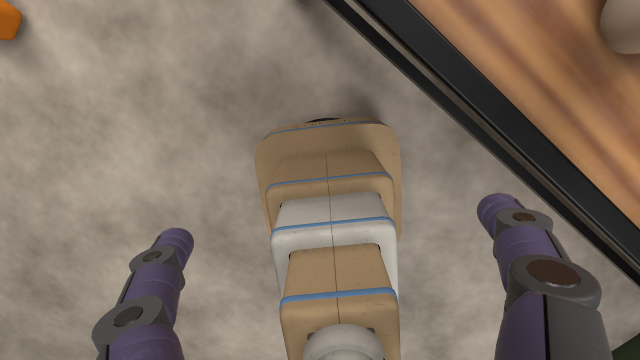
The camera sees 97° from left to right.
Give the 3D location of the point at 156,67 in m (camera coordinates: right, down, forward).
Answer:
(-0.612, -0.421, 1.074)

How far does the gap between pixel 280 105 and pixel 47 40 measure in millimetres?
870

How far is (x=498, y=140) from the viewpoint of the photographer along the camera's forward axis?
1158 millimetres

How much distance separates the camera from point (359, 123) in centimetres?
96.3

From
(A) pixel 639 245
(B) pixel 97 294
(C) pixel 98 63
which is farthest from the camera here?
(B) pixel 97 294

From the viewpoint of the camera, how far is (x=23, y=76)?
1087 mm

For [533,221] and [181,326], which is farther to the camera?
[181,326]

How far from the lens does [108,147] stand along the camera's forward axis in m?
1.179

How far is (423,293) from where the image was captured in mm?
1418

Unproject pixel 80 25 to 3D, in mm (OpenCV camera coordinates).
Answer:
(-858, -554, 1028)

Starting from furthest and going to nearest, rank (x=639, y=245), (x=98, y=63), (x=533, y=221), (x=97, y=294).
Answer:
1. (x=97, y=294)
2. (x=98, y=63)
3. (x=639, y=245)
4. (x=533, y=221)

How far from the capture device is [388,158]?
98.2 centimetres

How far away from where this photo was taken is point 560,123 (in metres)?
0.364

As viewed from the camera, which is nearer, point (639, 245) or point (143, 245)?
point (639, 245)

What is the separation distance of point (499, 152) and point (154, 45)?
1259mm

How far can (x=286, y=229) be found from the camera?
0.585m

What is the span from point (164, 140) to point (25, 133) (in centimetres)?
56.0

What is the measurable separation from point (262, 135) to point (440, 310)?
1.227 m

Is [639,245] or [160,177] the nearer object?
[639,245]

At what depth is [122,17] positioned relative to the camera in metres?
1.018

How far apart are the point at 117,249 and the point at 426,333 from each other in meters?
1.591

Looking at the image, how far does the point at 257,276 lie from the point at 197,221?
388mm

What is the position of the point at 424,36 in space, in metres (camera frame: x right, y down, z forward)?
(0.115, -0.158, 0.315)
